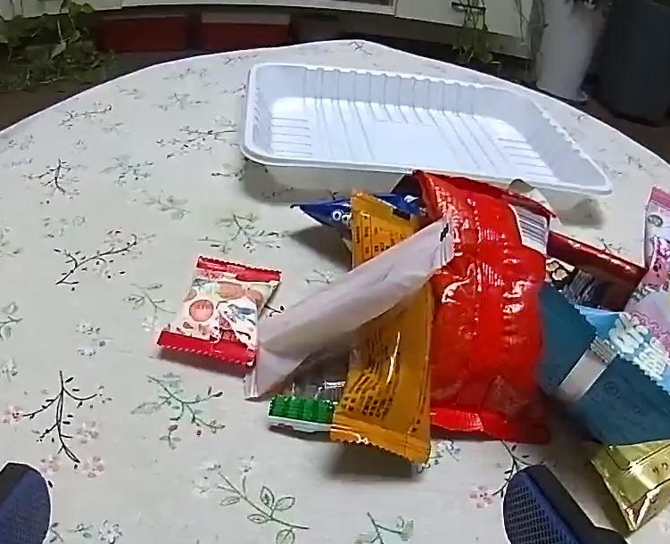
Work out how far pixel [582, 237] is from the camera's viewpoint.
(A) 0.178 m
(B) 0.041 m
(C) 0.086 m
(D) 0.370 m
D
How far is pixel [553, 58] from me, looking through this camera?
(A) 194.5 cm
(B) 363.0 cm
A
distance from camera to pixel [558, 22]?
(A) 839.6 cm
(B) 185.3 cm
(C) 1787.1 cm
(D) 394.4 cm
B
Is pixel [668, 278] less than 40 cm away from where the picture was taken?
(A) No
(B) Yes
B
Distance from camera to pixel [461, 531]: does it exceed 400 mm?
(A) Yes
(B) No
B
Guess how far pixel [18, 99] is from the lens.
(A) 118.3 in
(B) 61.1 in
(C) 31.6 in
B
